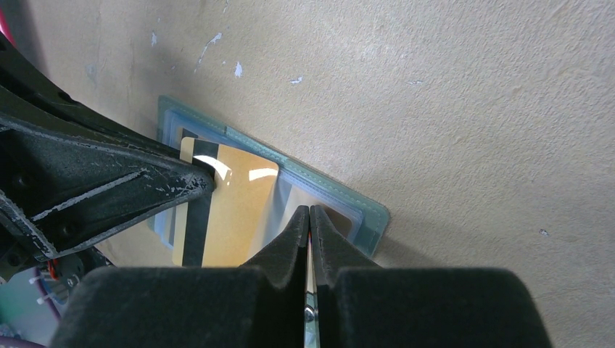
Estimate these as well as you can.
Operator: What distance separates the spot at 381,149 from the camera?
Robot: Approximately 5.3 in.
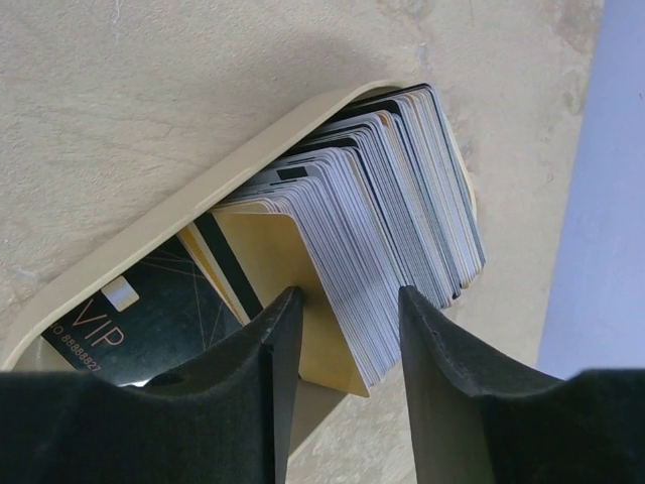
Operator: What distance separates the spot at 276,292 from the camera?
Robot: Approximately 6.4 in.
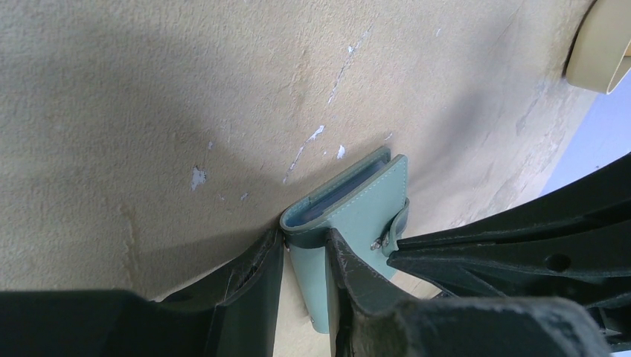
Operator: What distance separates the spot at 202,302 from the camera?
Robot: Approximately 2.6 in.
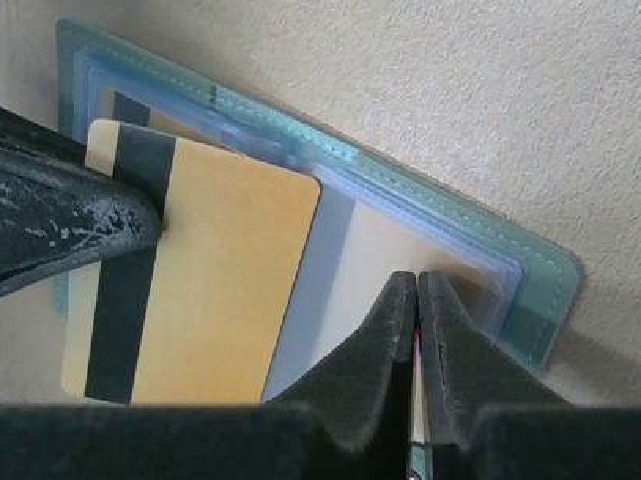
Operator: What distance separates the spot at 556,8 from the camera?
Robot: Approximately 4.8 in.
